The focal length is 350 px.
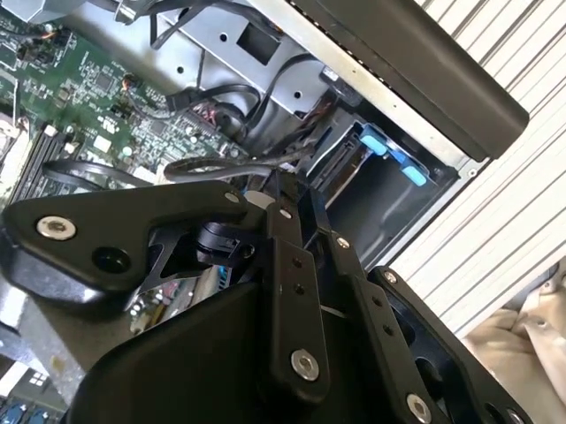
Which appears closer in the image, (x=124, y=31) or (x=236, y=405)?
(x=236, y=405)

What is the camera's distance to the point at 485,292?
447 millimetres

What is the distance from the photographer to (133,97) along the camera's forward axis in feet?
1.034

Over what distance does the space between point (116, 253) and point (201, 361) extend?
2.8 cm

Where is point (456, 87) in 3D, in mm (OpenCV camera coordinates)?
(89, -63, 178)

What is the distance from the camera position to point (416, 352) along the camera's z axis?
0.100 m

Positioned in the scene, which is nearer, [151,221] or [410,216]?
[151,221]

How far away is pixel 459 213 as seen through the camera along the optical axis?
396 mm

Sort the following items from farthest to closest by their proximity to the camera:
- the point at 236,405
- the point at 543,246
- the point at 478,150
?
the point at 543,246 > the point at 478,150 > the point at 236,405

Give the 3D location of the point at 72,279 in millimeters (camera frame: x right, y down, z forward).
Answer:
(-37, 12, 61)

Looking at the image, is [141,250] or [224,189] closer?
[141,250]

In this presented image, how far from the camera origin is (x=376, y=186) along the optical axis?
284 mm

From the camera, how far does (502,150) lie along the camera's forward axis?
0.190 m

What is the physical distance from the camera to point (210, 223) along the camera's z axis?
0.101 metres

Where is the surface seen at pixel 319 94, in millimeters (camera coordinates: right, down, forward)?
(26, -82, 243)

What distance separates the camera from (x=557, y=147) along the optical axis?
364 millimetres

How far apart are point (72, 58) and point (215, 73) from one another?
0.122 meters

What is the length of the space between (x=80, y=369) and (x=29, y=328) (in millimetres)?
15

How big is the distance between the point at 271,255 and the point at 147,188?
0.037 m

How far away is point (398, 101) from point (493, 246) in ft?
1.052

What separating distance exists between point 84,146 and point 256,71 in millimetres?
198

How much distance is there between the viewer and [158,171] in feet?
1.128

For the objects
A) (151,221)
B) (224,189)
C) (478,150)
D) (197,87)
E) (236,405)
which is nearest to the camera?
(236,405)
